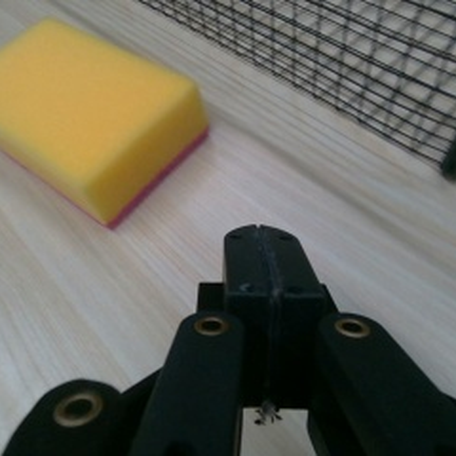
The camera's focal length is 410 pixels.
- gripper aperture needed for the sponge in inches? Digits only.
= 2.8
